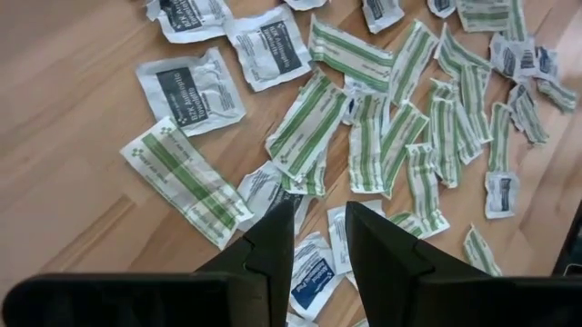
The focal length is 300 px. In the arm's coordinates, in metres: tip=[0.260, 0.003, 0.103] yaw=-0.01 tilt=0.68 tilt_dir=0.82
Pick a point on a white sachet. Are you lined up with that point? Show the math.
White sachet: pixel (264, 35)
Spot straight below the gripper: (237, 212)
Error right in the image ≈ 0.014 m
Error up in the image ≈ 0.126 m
Image right, in the arm's axes = (cos(yaw), sin(yaw)) = (cos(-0.01), sin(-0.01)) = (1.000, -0.010)
Image up, in the arm's axes = (-sin(yaw), cos(yaw)) = (0.010, 1.000)
Move = error right × image right + error up × image up = 0.014 × (1.000, -0.010) + 0.126 × (0.010, 1.000) = (0.015, 0.126) m
Goal = tip + move = (0.260, 0.003) + (0.015, 0.126) = (0.275, 0.129) m
Length of the move = √(0.015² + 0.126²) = 0.127 m
Lined up (within 0.02 m)? 0.127 ≥ 0.02, so no
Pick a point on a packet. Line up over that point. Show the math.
Packet: pixel (186, 83)
Spot straight below the gripper: (237, 212)
Error right in the image ≈ -0.036 m
Error up in the image ≈ 0.082 m
Image right, in the arm's axes = (cos(yaw), sin(yaw)) = (cos(-0.01), sin(-0.01)) = (1.000, -0.010)
Image up, in the arm's axes = (-sin(yaw), cos(yaw)) = (0.010, 1.000)
Move = error right × image right + error up × image up = -0.036 × (1.000, -0.010) + 0.082 × (0.010, 1.000) = (-0.035, 0.082) m
Goal = tip + move = (0.260, 0.003) + (-0.035, 0.082) = (0.225, 0.085) m
Length of the move = √((-0.035)² + 0.082²) = 0.089 m
Already lined up (within 0.02 m)? 0.089 ≥ 0.02, so no
